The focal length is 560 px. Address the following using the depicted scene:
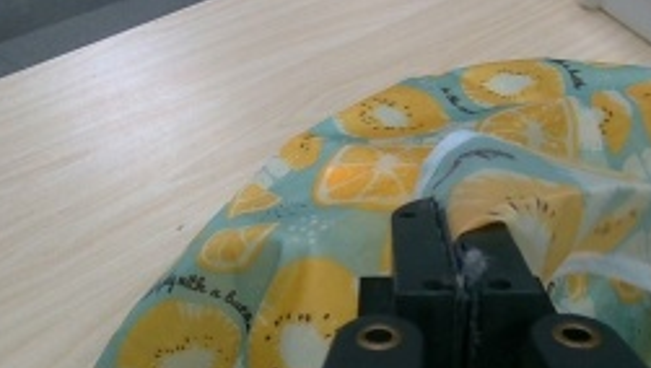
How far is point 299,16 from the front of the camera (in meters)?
0.443

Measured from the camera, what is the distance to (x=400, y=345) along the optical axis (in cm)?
6.8

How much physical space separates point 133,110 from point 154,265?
5.08 inches

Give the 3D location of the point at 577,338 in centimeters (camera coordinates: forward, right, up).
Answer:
(6.8, 3.2, -2.0)

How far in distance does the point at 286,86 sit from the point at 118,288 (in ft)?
0.558

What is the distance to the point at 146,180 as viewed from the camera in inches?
13.74

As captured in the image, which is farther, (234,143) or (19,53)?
(19,53)

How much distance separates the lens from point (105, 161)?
363 mm

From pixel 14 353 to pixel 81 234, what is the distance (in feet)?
0.229

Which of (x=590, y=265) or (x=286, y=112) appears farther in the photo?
(x=286, y=112)

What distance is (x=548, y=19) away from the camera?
41.4 centimetres

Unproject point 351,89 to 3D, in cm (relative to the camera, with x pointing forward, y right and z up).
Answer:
(38.3, 1.9, 6.3)

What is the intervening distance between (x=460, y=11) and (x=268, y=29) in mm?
147

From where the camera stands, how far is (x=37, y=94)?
0.413 metres

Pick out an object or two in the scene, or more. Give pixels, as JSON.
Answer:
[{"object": "ridge", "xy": [574, 138]}, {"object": "fabric", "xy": [522, 208]}]

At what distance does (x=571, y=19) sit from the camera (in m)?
0.411

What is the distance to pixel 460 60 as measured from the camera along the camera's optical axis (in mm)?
392

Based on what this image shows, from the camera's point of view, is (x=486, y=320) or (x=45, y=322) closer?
(x=486, y=320)
